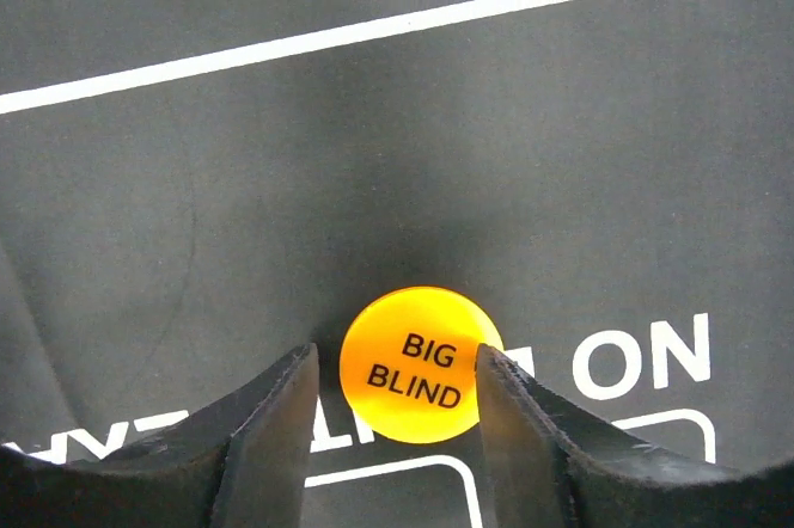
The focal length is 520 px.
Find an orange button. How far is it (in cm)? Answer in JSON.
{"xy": [417, 333], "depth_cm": 14.9}
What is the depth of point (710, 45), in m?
0.135
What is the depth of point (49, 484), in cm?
4.2
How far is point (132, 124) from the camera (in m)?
0.136
